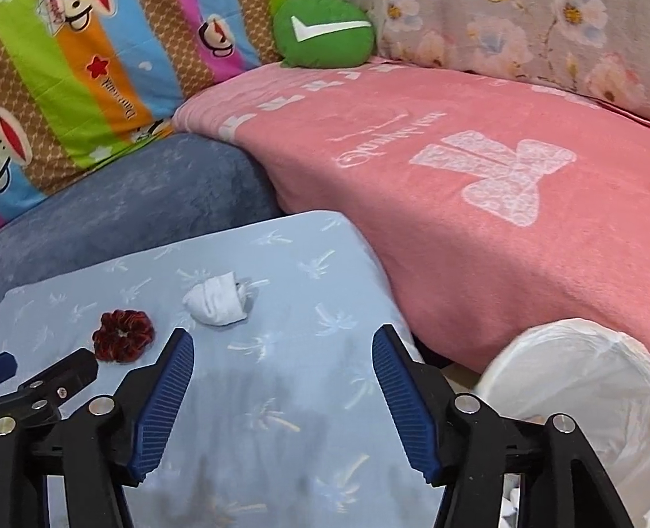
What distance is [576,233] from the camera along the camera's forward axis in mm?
358

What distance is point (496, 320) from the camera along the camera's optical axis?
0.413 meters

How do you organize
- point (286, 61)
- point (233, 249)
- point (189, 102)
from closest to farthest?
point (233, 249), point (189, 102), point (286, 61)

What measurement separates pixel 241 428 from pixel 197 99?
98.9 centimetres

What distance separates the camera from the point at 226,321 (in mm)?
369

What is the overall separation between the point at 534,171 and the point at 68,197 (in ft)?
3.463

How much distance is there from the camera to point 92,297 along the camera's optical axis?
1.453 feet

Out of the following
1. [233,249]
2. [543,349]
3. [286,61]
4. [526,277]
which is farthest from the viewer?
[286,61]

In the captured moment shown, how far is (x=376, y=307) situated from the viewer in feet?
1.251

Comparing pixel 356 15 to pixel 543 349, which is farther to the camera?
pixel 356 15

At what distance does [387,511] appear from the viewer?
0.221 meters

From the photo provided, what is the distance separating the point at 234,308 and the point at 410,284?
266 millimetres

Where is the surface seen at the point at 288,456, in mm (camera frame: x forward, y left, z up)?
(266, 27, -162)

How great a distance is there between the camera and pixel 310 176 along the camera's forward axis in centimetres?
60.5

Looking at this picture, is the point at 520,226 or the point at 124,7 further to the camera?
the point at 124,7

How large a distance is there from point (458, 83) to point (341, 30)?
486mm

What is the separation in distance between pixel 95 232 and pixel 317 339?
0.539 metres

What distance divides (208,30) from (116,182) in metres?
0.551

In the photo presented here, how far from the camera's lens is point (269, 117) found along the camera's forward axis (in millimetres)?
746

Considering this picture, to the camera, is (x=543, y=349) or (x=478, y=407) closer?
(x=478, y=407)

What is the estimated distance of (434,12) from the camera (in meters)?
0.829

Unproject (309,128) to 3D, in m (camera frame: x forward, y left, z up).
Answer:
(0.663, 0.026, 0.266)

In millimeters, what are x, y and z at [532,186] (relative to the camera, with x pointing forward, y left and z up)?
(435, -297, 105)
